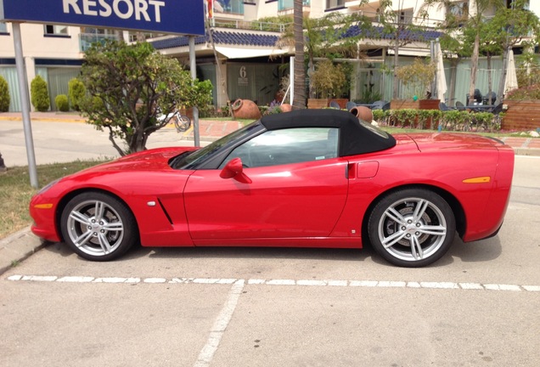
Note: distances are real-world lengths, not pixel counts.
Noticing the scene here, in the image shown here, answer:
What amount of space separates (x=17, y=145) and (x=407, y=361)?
14534mm

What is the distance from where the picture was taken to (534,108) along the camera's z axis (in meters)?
14.1

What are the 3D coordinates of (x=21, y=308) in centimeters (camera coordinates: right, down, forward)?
(-190, 96, 384)

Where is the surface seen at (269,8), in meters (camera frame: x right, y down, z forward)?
(-0.03, -13.15, 37.81)

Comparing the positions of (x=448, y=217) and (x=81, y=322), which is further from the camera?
(x=448, y=217)

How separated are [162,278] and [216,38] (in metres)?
21.1

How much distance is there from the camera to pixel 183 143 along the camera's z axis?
15.2 m

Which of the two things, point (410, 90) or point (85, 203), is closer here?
point (85, 203)

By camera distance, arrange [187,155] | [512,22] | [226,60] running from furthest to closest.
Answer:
1. [226,60]
2. [512,22]
3. [187,155]

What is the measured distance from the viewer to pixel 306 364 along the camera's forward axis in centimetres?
302

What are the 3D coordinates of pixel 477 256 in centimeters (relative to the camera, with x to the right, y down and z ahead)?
(196, 69, 475)

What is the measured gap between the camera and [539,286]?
405 centimetres

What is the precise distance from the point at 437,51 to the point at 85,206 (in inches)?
646

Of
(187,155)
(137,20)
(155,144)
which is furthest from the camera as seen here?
(155,144)

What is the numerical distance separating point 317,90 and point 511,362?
1992 cm

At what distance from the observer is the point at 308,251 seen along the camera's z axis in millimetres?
4941

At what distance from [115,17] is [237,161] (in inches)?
167

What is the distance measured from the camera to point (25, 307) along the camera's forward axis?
387 cm

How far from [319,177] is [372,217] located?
22.9 inches

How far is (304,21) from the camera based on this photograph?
22.1 m

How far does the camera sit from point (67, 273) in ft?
14.9

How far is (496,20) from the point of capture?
62.4ft

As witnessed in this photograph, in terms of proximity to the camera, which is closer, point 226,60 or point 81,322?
point 81,322
